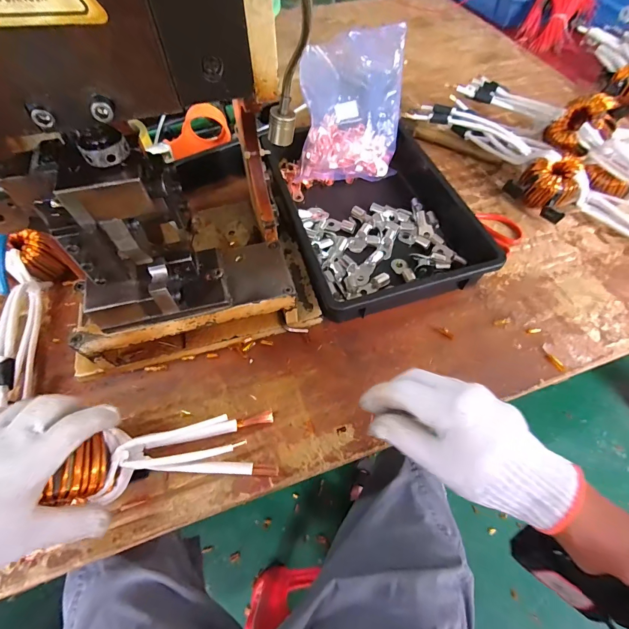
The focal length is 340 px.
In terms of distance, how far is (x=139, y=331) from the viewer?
0.370 meters

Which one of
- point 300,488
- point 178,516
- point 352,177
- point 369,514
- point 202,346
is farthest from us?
point 300,488

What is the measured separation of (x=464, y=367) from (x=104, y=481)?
0.405m

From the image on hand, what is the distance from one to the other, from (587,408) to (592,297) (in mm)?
937

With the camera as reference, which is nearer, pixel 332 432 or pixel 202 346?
pixel 332 432

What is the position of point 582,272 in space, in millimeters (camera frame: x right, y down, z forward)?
(401, -63, 513)

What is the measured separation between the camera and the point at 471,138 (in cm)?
63.6

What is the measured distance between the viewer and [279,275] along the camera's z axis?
15.98 inches

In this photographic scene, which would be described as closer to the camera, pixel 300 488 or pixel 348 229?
pixel 348 229

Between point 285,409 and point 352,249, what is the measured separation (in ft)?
0.854

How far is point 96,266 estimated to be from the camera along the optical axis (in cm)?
27.8

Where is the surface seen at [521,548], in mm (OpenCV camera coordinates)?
(173, 195, 286)

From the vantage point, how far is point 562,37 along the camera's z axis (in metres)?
0.898

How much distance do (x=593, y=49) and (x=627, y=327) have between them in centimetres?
79.8

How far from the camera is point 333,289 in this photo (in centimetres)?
46.7

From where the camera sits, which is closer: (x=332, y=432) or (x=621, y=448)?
(x=332, y=432)

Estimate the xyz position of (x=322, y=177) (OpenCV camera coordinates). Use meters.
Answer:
(0.015, -0.241, 0.602)

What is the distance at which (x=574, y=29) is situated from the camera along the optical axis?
89.2cm

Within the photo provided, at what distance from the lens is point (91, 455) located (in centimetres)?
30.6

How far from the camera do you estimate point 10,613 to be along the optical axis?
88.2cm

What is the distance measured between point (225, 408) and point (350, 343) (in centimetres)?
17.6

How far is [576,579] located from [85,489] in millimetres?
391

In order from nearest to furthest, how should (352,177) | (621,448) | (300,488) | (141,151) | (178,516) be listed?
(141,151) → (178,516) → (352,177) → (300,488) → (621,448)
